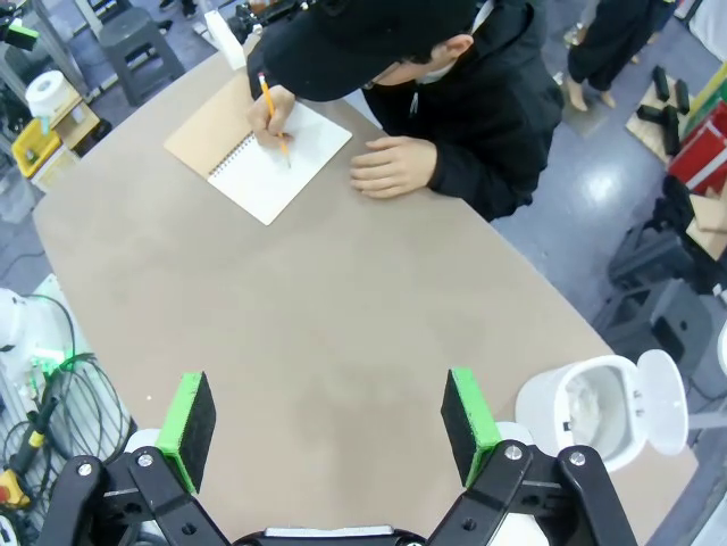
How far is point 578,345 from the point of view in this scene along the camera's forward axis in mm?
550

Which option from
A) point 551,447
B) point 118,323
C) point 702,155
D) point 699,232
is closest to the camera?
point 551,447

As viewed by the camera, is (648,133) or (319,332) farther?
(648,133)

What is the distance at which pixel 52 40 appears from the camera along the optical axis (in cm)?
130.1

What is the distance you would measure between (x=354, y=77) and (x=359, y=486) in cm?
49.9

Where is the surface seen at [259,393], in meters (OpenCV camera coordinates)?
(-0.143, 0.151, 0.540)

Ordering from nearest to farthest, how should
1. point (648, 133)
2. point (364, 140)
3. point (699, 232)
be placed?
point (364, 140) < point (699, 232) < point (648, 133)

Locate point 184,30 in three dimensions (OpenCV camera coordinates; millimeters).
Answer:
(-1040, -1458, 1918)

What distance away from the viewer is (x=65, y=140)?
5.041 ft

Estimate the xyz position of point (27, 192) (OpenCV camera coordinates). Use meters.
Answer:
(-1.660, -0.442, 1.517)

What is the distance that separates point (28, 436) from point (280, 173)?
0.707 metres

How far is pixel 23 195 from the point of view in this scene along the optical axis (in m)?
1.516

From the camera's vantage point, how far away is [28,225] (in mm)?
1556

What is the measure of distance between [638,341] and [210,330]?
48.00 inches

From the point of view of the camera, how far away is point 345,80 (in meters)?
0.414

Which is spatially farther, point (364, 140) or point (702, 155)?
point (702, 155)

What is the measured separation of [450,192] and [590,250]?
1.251m

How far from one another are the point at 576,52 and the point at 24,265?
2.769 meters

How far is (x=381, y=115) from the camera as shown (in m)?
0.761

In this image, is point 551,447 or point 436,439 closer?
point 551,447

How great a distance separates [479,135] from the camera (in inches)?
22.67

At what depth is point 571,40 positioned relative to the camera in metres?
1.904

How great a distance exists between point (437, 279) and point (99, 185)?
62.3 centimetres
